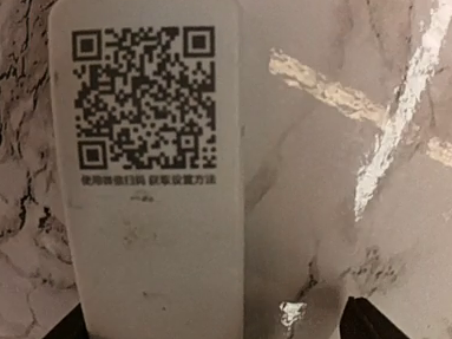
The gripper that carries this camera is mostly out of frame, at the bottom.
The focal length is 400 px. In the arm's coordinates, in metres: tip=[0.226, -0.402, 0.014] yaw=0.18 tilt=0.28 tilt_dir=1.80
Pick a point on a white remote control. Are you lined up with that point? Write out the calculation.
White remote control: pixel (145, 59)
Going straight down, the gripper lands at: (224, 323)
Gap right in the picture ≈ -0.012 m
Gap up in the picture ≈ 0.065 m
Picture right, in the arm's axes = (cos(yaw), sin(yaw)) = (cos(0.18), sin(0.18)) = (0.984, 0.179)
Picture up, in the arm's axes = (-sin(yaw), cos(yaw)) = (-0.179, 0.984)
Move = gap right · picture right + gap up · picture up = -0.012 · (0.984, 0.179) + 0.065 · (-0.179, 0.984) = (-0.023, 0.062) m
Goal = tip + move = (0.226, -0.402) + (-0.023, 0.062) = (0.203, -0.340) m
Distance to move = √((-0.023)² + 0.062²) = 0.066 m
Lined up (within 0.02 m)? 0.066 ≥ 0.02, so no
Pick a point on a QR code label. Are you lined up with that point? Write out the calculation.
QR code label: pixel (145, 95)
Going straight down, the gripper lands at: (224, 323)
Gap right in the picture ≈ -0.011 m
Gap up in the picture ≈ 0.060 m
Picture right, in the arm's axes = (cos(yaw), sin(yaw)) = (cos(0.18), sin(0.18)) = (0.984, 0.179)
Picture up, in the arm's axes = (-sin(yaw), cos(yaw)) = (-0.179, 0.984)
Move = gap right · picture right + gap up · picture up = -0.011 · (0.984, 0.179) + 0.060 · (-0.179, 0.984) = (-0.022, 0.057) m
Goal = tip + move = (0.226, -0.402) + (-0.022, 0.057) = (0.204, -0.345) m
Distance to move = √((-0.022)² + 0.057²) = 0.061 m
Lined up (within 0.02 m)? 0.061 ≥ 0.02, so no
